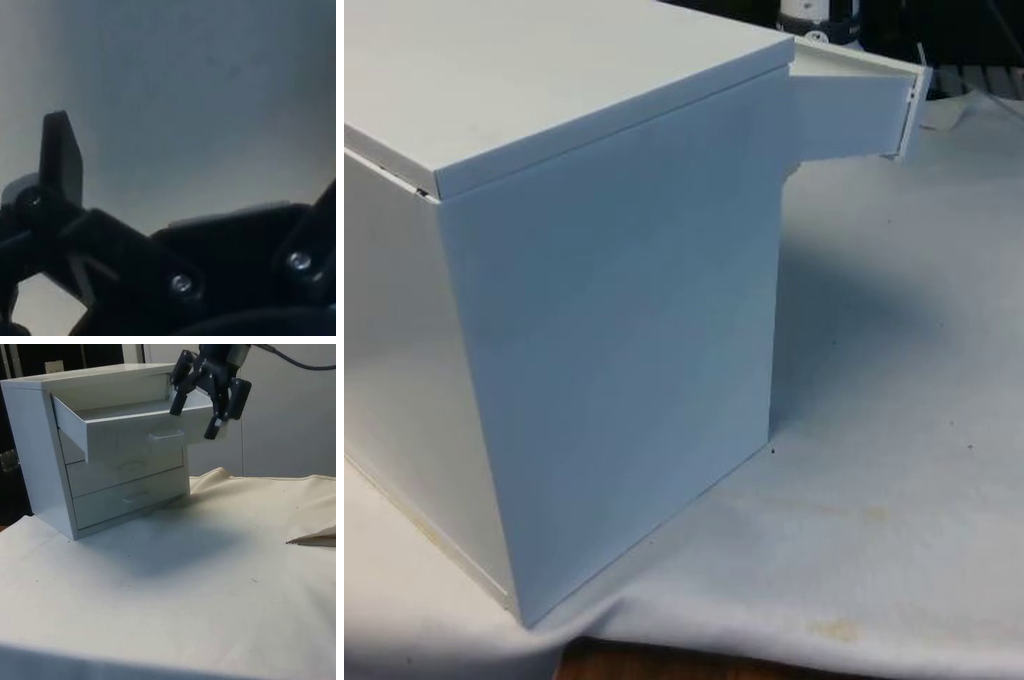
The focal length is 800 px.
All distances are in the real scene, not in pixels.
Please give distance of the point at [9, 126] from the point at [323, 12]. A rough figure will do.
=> Approx. 9 in.
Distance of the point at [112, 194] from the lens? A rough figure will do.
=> Approx. 21 in.
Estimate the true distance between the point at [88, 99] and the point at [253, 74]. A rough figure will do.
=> Approx. 4 in.
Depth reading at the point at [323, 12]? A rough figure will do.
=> Approx. 22 in.
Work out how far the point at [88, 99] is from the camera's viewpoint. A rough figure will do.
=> Approx. 20 in.
